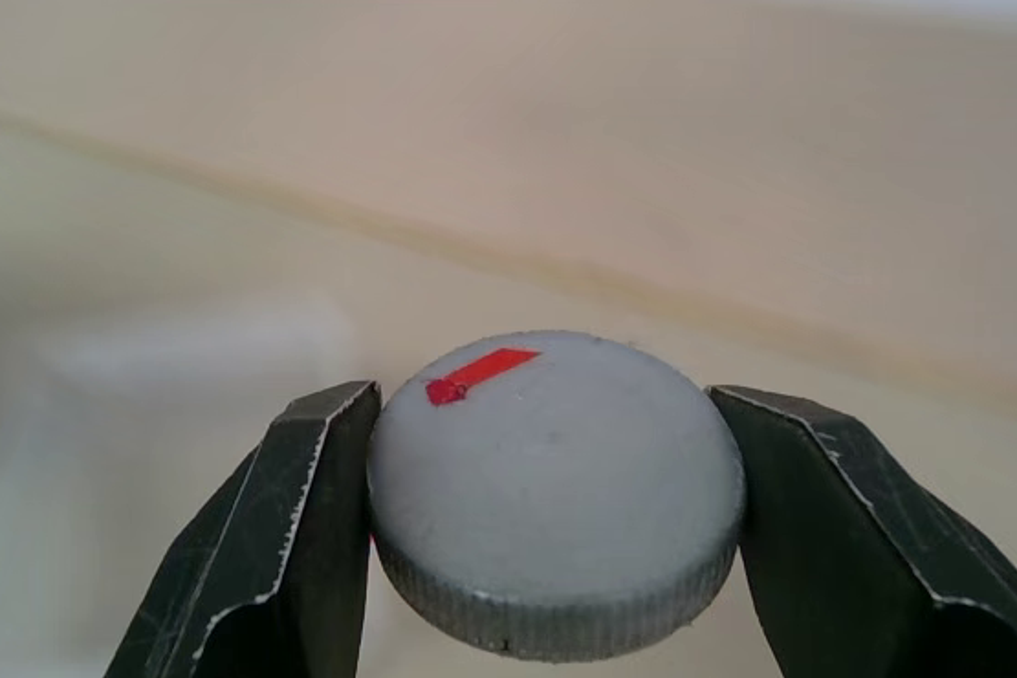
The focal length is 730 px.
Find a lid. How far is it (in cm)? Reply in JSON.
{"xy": [550, 486], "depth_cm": 8.4}
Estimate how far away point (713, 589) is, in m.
0.079
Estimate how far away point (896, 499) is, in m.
0.067
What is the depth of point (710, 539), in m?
0.079
